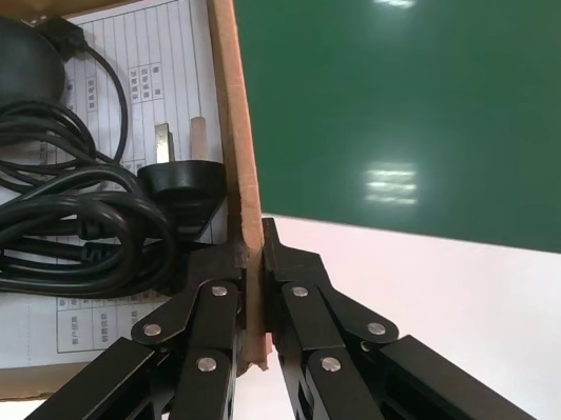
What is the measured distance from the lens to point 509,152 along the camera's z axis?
0.456 m

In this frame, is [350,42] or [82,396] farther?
[350,42]

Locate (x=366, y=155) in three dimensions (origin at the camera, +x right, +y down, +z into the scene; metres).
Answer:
(0.082, -0.053, 0.467)

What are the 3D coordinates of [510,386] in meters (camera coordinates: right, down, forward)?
(0.181, 0.141, 0.382)

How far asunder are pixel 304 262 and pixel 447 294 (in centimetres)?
31.1

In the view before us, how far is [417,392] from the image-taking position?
89 millimetres

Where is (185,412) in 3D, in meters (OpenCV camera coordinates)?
(-0.016, 0.034, 0.074)

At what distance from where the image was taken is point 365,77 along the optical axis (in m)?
0.496

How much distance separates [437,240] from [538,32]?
0.807ft

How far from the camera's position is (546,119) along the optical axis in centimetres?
46.4

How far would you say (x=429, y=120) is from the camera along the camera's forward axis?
1.546ft

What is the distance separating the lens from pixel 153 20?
0.226 m

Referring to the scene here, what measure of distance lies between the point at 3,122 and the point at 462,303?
36.6 cm

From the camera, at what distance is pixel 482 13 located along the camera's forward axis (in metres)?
0.501

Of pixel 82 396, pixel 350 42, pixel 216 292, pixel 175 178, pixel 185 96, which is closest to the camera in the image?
pixel 82 396

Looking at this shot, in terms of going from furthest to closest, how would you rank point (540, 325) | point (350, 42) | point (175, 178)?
point (350, 42) > point (540, 325) > point (175, 178)

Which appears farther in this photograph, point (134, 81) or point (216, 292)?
point (134, 81)

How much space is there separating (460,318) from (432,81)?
0.235 m

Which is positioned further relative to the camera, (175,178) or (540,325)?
(540,325)

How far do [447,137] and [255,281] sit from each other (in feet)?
1.232

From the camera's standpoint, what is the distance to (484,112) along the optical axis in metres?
0.470

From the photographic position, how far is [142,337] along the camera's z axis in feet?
0.315
